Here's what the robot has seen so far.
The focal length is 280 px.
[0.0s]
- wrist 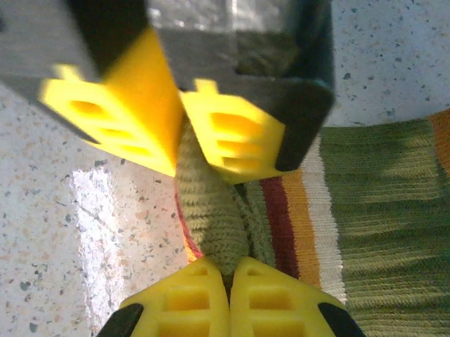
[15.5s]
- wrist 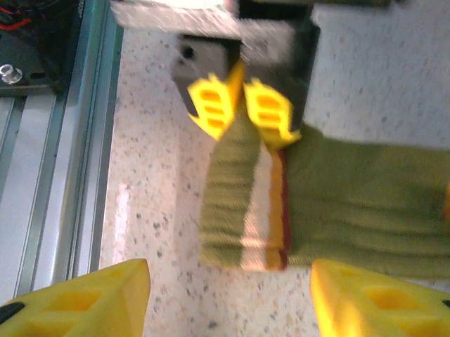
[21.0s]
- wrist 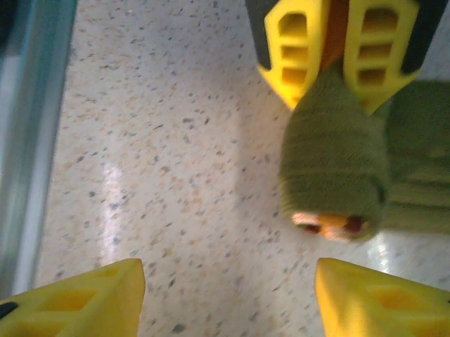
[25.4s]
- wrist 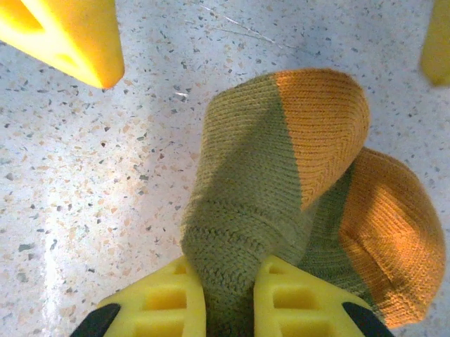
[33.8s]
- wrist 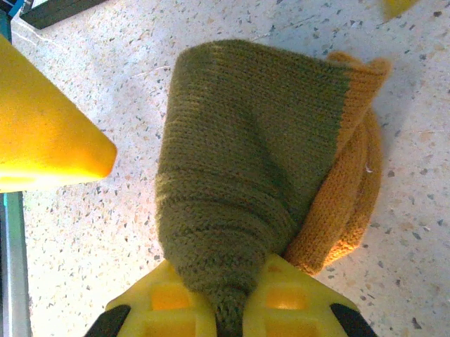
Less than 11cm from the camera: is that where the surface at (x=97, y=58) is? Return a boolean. False
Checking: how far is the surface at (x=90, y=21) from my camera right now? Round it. 24cm.
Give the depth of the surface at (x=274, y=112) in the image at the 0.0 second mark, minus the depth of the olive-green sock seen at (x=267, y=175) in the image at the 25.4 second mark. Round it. -4cm.
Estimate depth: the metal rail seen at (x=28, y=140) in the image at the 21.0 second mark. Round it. 14cm.
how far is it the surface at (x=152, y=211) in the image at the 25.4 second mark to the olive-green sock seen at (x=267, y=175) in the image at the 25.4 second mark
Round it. 6cm.
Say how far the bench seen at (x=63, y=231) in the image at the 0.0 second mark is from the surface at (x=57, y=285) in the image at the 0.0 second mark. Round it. 2cm.
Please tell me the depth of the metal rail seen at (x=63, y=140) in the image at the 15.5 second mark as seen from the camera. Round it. 19cm.
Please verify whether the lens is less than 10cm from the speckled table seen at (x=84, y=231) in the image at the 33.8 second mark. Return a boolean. False
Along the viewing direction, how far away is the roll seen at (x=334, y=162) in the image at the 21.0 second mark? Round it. 9cm.
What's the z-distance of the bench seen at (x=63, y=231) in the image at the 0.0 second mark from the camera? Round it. 12cm.
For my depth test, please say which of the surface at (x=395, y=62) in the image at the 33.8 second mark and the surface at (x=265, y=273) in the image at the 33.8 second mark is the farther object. The surface at (x=395, y=62) in the image at the 33.8 second mark.
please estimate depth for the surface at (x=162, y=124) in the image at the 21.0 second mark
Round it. 15cm.
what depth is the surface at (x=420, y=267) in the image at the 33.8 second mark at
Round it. 9cm.
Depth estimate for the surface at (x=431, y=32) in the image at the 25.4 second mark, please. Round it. 8cm.
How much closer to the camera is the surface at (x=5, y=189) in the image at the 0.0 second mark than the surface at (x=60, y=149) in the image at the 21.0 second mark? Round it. 2cm.
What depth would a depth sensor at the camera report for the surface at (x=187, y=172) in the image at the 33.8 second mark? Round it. 8cm.
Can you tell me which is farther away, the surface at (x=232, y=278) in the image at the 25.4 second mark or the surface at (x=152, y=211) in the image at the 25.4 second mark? The surface at (x=152, y=211) in the image at the 25.4 second mark.
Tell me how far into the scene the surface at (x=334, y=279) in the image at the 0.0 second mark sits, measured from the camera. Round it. 12cm.
